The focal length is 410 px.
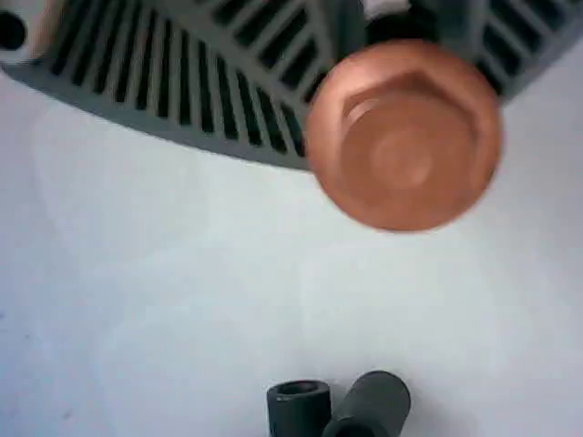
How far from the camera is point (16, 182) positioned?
226mm

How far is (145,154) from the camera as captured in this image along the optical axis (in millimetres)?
227

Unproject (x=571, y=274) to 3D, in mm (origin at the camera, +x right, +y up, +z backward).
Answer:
(150, -31, -220)

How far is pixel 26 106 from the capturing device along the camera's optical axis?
23.1 centimetres

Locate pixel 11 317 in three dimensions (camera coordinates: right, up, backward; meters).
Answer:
(-0.147, -0.053, -0.216)

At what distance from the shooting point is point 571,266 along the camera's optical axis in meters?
0.220

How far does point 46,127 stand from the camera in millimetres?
229

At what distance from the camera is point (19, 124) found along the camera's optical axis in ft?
0.755

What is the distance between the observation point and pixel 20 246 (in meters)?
0.221

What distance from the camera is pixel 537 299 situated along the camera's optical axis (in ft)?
0.720

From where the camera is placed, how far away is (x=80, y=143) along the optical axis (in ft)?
0.748

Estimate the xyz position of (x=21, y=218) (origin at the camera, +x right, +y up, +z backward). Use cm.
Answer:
(-14.6, -0.1, -22.3)
